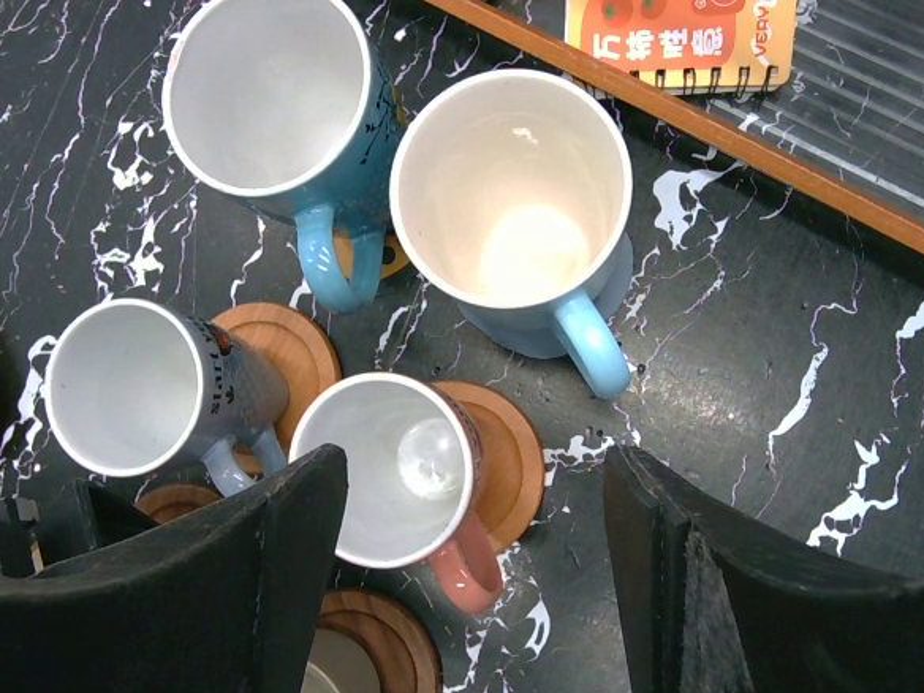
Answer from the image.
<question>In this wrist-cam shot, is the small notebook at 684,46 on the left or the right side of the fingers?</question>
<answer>right</answer>
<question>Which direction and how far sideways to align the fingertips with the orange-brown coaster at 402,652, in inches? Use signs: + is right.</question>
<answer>-1.7</answer>
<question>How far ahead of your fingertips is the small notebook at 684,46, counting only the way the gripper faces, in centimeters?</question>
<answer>22.7</answer>
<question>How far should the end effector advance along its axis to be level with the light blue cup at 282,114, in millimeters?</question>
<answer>186</answer>
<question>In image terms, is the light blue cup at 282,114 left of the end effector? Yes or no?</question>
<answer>Yes</answer>
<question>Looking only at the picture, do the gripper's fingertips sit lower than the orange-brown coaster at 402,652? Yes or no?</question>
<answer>No</answer>
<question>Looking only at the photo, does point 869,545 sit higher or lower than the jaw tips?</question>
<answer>Lower</answer>
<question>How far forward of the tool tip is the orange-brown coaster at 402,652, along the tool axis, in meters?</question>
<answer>0.011</answer>
